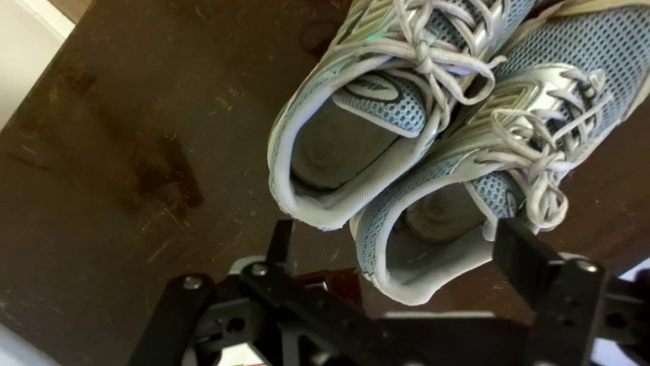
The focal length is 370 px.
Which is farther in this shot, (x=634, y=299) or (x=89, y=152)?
(x=89, y=152)

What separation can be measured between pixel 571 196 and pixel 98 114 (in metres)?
0.412

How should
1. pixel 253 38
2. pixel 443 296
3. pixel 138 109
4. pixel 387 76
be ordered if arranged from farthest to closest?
pixel 443 296
pixel 138 109
pixel 253 38
pixel 387 76

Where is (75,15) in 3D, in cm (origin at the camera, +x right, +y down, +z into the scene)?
(-20.4, -13.8, 30.4)

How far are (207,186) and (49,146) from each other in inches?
5.66

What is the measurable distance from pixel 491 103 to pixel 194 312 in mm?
206

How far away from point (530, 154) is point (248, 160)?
0.218m

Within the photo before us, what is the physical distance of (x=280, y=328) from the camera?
0.323 feet

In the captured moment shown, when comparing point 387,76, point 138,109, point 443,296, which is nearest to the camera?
point 387,76

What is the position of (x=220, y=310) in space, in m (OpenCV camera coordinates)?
(-0.031, 0.037, 0.110)

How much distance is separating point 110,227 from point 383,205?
0.273 m

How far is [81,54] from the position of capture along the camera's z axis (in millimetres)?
303

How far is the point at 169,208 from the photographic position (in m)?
0.346

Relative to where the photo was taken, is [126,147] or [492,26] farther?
[126,147]

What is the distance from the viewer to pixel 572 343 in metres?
0.076

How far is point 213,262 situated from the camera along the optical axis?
36.4 cm

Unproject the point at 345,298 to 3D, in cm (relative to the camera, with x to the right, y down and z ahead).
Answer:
(1.9, 11.4, 37.4)

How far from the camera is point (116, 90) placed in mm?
311

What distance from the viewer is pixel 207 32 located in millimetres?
291

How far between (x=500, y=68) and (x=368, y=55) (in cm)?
9.1

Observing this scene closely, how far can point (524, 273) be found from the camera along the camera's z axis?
137mm

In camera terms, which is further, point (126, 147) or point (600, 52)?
point (126, 147)

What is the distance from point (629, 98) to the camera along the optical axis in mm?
222
